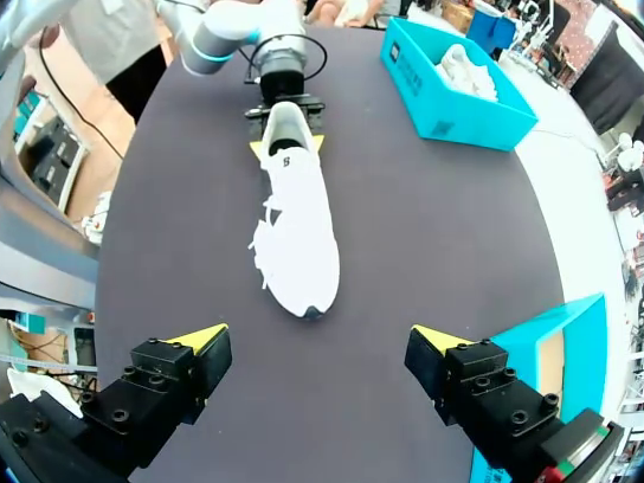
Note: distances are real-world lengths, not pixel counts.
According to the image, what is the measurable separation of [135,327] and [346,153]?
18.49 inches

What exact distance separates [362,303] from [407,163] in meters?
0.271

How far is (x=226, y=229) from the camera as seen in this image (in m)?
0.365

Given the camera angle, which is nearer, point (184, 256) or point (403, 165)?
point (184, 256)

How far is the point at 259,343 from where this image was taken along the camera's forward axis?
0.314 m

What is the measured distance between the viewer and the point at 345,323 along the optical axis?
0.332m

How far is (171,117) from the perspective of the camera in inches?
17.40

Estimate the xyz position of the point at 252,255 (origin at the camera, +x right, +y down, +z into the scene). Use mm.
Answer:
(-101, 20, 355)

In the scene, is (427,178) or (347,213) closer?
(347,213)

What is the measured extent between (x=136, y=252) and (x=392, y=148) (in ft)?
1.649

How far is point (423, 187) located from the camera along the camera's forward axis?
0.419 metres

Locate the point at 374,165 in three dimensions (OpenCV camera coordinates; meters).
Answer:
(0.095, -0.137, 0.426)

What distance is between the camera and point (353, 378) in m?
0.307

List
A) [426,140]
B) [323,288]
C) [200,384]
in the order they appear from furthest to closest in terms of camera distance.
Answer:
[426,140]
[323,288]
[200,384]

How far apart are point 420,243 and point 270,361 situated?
11.41 inches

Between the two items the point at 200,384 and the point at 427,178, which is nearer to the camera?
the point at 200,384

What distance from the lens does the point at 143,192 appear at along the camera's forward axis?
0.375 meters

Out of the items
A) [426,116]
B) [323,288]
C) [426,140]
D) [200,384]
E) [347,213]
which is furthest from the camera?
[426,140]

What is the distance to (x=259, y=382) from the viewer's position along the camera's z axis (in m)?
0.295

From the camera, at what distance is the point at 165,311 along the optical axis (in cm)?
31.3

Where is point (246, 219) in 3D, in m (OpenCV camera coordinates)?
(-0.116, -0.034, 0.373)

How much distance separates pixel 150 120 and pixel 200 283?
0.431 metres

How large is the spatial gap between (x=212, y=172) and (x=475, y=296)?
502mm
